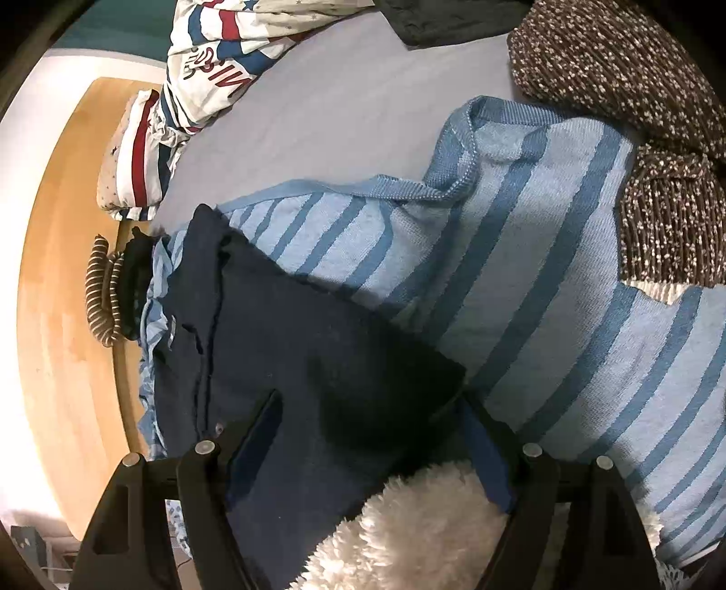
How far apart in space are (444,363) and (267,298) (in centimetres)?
15.2

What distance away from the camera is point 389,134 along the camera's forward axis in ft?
0.57

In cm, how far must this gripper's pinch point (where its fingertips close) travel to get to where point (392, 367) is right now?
2.1

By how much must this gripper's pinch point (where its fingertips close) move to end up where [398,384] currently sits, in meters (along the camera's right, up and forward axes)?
(0.016, 0.002, 0.009)

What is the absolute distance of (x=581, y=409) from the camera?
0.335 feet

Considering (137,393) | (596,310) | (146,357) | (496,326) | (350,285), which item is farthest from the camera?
(137,393)

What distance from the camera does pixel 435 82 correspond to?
14.8cm

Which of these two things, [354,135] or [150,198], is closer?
[354,135]

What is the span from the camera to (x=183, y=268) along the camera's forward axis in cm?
34.3

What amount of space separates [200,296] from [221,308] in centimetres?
5.5

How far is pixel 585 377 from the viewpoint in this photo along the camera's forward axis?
10.2cm

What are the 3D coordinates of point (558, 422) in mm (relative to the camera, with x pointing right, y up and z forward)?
(98, -53, 109)

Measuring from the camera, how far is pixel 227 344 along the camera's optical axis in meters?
0.27

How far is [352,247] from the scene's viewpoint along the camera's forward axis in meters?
0.19

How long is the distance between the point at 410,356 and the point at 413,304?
3.2cm

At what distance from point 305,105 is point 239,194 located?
0.440 feet

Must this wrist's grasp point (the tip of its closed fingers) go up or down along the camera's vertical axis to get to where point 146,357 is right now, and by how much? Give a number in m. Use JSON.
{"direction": "down", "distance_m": 0.054}

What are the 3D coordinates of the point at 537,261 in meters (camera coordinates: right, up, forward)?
(0.087, 0.028, 0.119)

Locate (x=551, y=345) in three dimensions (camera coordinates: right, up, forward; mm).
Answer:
(91, -14, 115)

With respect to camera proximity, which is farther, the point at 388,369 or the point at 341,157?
the point at 341,157

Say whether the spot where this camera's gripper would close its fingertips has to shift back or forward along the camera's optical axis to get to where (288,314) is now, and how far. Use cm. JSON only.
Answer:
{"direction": "forward", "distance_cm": 7.0}

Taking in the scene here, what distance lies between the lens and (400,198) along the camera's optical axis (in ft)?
0.45

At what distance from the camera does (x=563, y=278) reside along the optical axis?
111 mm

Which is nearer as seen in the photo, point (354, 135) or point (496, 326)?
point (496, 326)

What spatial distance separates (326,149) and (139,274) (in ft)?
1.73

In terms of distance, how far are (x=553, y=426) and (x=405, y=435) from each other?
7.9cm

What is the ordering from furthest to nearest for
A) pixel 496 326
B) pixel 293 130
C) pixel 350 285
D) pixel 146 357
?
pixel 146 357
pixel 293 130
pixel 350 285
pixel 496 326
